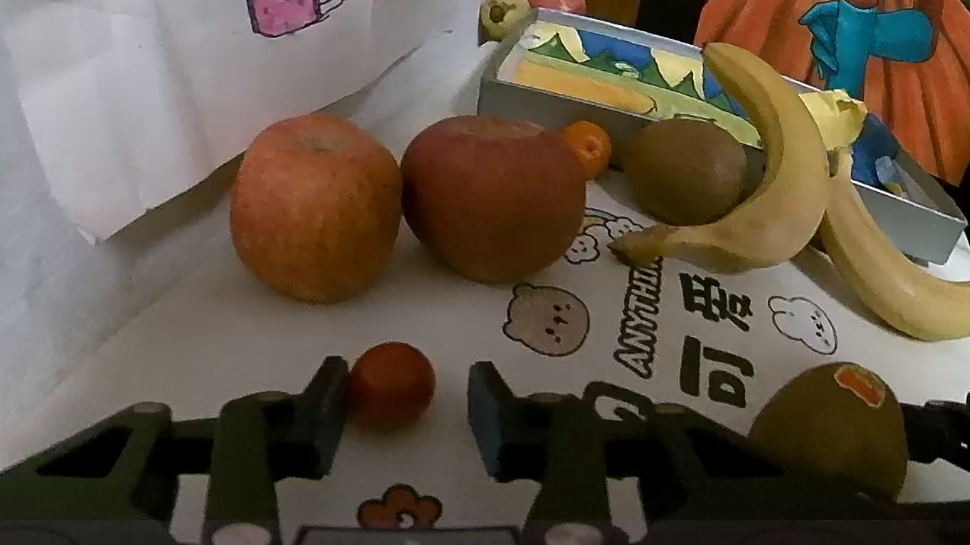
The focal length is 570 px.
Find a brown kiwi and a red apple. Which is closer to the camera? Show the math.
Brown kiwi: pixel (684, 168), depth ≈ 24.9 cm
Red apple: pixel (316, 202), depth ≈ 17.1 cm
Compare the depths: 17.1 < 24.9
Closer to the camera: red apple
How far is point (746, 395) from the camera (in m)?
0.175
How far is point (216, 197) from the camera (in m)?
0.212
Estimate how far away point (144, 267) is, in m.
0.185
